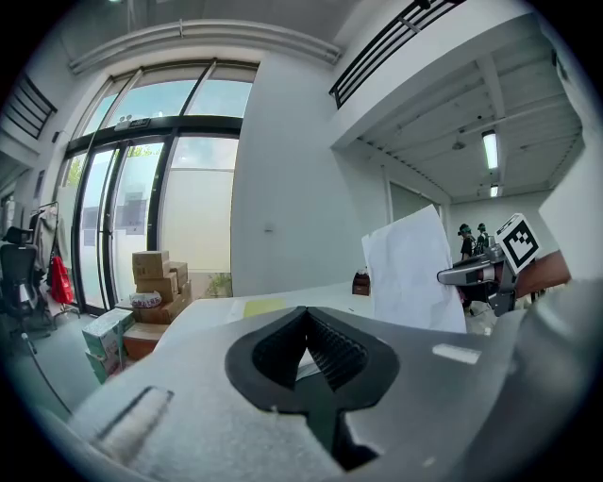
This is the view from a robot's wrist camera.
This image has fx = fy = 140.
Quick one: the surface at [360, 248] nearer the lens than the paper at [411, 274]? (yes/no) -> No.
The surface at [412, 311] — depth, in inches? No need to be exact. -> 10 inches.
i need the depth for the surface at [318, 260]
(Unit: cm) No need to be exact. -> 162 centimeters.
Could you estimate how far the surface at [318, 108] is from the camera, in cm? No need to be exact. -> 167 centimeters.
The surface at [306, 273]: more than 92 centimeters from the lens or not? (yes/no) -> Yes.
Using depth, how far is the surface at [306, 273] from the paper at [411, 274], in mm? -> 1340 millimeters.
